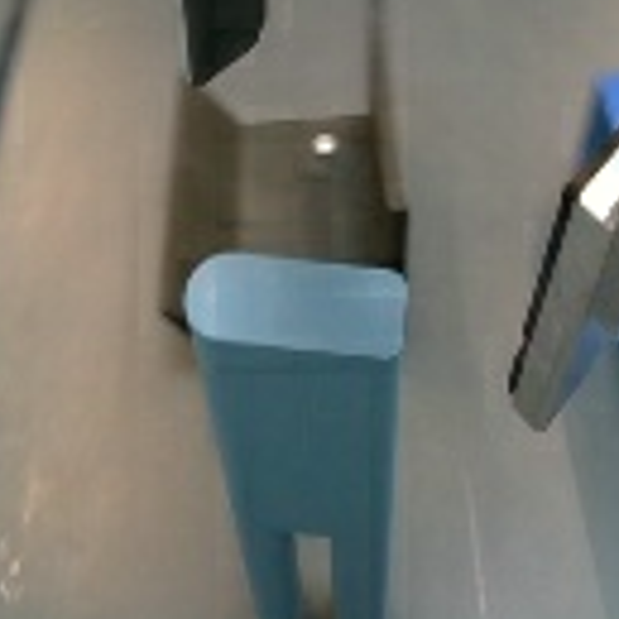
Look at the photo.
The distance from the camera to pixel (x=563, y=261) is 11 cm.
The distance from the camera to pixel (x=122, y=64) is 46 cm.
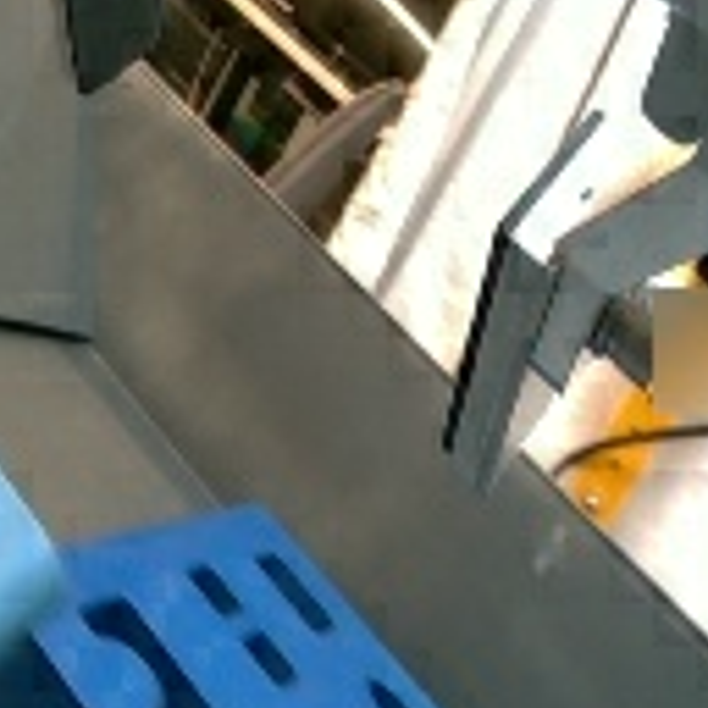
The distance from the camera to pixel (x=489, y=666) is 54 cm.
The distance from the camera to pixel (x=362, y=35) is 377 cm.
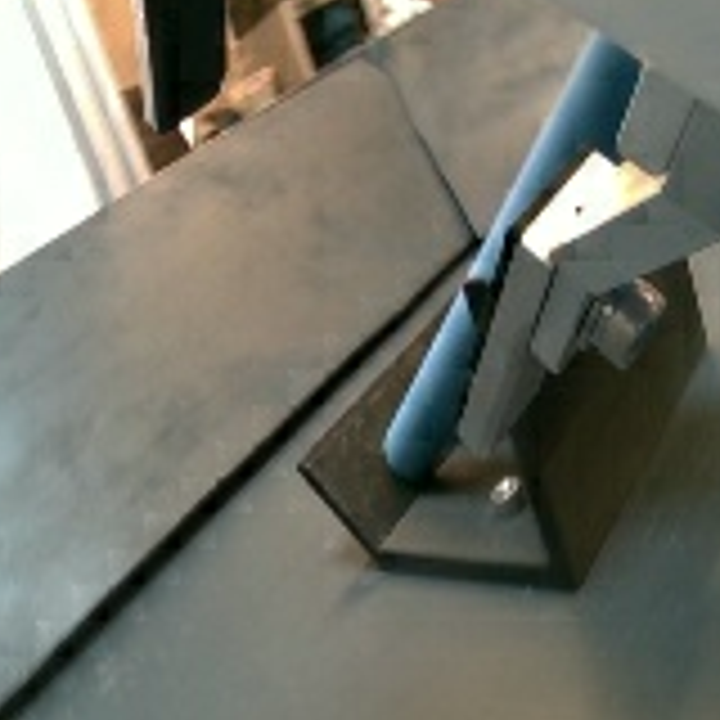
The distance from the camera to pixel (x=177, y=492) is 38 cm.
The distance from the camera to pixel (x=344, y=186) is 57 cm.
